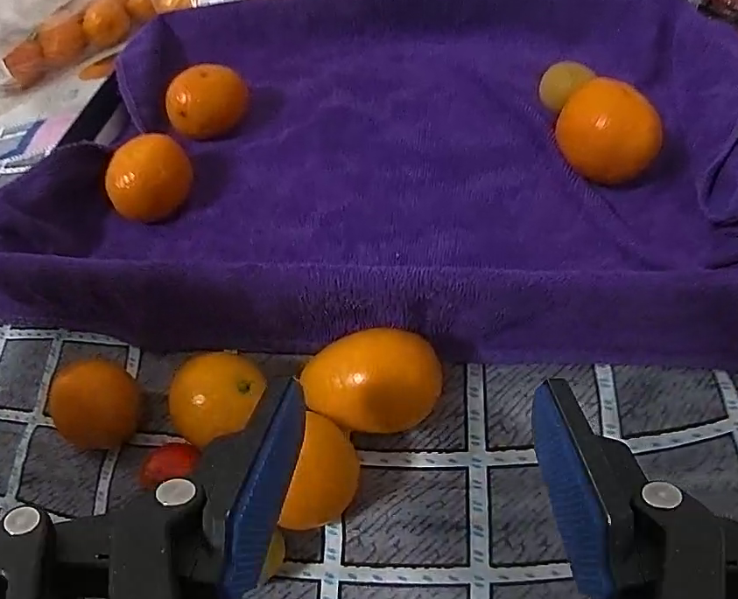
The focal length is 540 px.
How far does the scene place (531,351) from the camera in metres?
0.164

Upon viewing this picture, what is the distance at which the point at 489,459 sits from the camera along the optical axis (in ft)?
0.512

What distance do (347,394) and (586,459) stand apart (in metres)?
0.076

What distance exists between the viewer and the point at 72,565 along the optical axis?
0.218ft

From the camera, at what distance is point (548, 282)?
145 mm

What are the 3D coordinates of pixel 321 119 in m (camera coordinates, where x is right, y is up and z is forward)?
(-0.024, 0.087, 0.252)

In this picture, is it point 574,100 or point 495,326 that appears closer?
point 495,326

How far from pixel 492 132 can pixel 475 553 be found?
0.174 metres

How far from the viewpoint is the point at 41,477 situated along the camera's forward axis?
0.168 metres

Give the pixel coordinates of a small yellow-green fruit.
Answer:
[558, 83]

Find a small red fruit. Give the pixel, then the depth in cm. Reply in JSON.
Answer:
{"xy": [171, 461], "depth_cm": 14.8}

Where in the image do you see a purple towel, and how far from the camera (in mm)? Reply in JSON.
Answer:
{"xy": [391, 184], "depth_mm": 221}

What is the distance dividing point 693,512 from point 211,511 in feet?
0.247

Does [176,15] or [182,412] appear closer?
[182,412]

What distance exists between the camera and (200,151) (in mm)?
252

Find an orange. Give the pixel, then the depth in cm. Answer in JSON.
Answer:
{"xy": [608, 131], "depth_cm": 17.9}

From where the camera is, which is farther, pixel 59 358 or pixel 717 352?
pixel 59 358

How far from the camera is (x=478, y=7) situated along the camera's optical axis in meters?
0.262

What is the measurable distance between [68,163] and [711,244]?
11.00 inches

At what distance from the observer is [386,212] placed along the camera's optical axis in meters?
0.212

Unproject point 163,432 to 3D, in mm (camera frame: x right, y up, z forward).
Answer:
(-72, -47, 176)
